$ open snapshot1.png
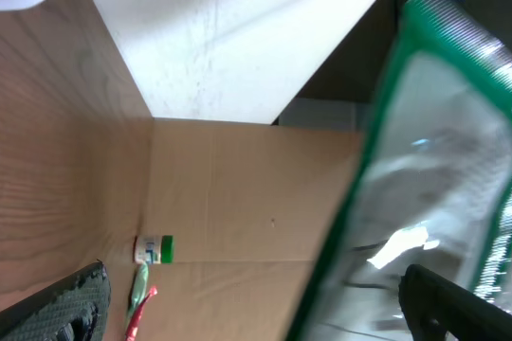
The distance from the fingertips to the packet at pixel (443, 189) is 9.2 centimetres.
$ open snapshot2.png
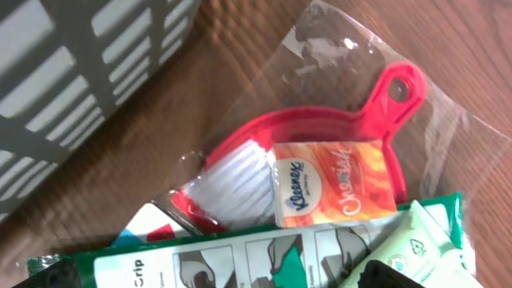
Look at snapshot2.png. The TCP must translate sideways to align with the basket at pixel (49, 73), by 5.1 centimetres to the left.
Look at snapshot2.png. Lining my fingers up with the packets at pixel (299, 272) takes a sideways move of 5.4 centimetres to the right.
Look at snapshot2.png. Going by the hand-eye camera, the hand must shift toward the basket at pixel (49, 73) up.
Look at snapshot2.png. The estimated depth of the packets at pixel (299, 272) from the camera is 22.3 centimetres.
